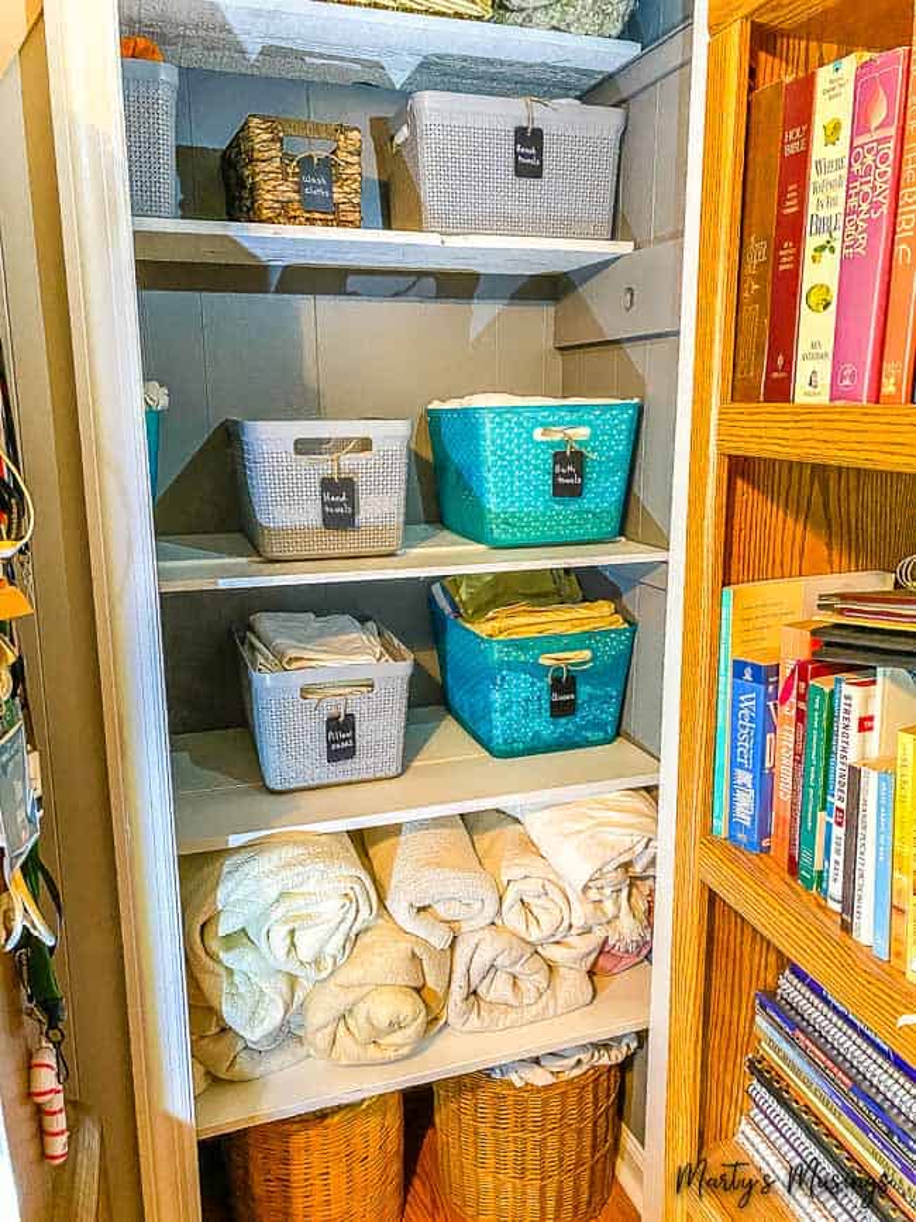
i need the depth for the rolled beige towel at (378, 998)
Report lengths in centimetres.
201.7 cm.
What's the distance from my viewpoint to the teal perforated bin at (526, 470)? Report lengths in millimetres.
It's about 2061 mm away.
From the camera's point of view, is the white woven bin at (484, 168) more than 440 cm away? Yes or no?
No.
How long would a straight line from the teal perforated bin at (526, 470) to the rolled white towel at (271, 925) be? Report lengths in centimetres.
Best guess: 76.9 cm.
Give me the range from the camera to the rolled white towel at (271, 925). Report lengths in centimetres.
It's roughly 197.9 cm from the lens.
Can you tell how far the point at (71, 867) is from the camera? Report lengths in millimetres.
Close to 1956 mm.
